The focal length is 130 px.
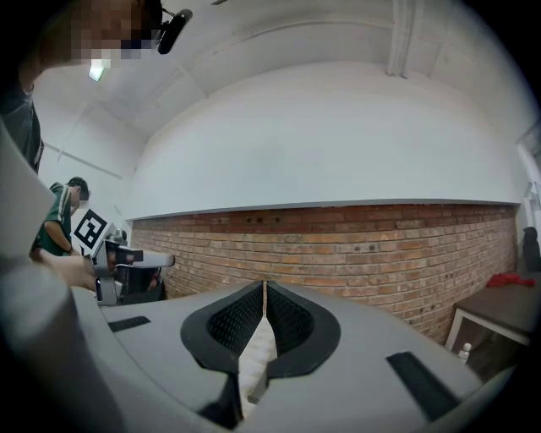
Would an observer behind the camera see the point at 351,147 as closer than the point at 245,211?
Yes

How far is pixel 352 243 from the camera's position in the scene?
0.608 m

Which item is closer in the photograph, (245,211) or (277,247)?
(277,247)

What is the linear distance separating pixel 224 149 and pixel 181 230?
817mm

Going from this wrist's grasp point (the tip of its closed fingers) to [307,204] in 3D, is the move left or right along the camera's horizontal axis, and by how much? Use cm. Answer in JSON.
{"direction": "right", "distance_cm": 19.8}

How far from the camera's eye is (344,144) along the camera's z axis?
1.927 ft

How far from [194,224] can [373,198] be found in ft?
4.055

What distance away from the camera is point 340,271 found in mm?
600

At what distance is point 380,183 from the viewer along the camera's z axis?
1.614 ft

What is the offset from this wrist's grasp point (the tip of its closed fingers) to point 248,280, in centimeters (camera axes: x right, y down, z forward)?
(-11.9, 34.8, 64.3)

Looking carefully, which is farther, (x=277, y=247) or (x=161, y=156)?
(x=161, y=156)

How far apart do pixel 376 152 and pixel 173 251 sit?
5.619ft

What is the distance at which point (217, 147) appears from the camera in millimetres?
892

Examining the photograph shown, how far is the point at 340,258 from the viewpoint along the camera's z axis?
61.4 centimetres

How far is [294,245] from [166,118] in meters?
2.678

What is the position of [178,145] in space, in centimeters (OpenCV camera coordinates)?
(-101.0, -80.2, 114.4)

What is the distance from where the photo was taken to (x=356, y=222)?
0.621 meters

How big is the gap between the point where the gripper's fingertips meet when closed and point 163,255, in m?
0.203

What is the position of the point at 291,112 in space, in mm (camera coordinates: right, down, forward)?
(155, -724, 741)

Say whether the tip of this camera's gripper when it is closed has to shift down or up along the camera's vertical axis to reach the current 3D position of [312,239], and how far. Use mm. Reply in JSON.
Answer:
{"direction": "down", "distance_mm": 76}

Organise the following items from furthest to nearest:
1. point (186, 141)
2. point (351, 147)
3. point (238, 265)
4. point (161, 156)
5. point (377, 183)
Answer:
1. point (161, 156)
2. point (186, 141)
3. point (238, 265)
4. point (351, 147)
5. point (377, 183)

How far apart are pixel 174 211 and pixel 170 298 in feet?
2.853

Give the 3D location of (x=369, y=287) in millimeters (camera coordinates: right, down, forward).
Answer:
(538, 377, 525)

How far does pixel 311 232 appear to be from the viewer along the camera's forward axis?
694mm

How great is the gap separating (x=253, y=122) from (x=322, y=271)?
1.105 m

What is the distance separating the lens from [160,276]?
3.337 ft

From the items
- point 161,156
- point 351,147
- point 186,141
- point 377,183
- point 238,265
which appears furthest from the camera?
point 161,156
